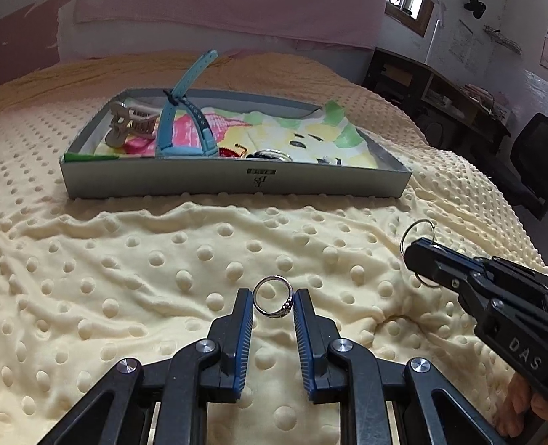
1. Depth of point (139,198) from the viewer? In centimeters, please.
Approximately 17.7 centimeters.
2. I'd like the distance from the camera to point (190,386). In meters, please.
Approximately 0.059 meters.
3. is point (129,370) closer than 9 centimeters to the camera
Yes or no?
Yes.
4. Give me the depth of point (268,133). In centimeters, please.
Approximately 33.4 centimeters.
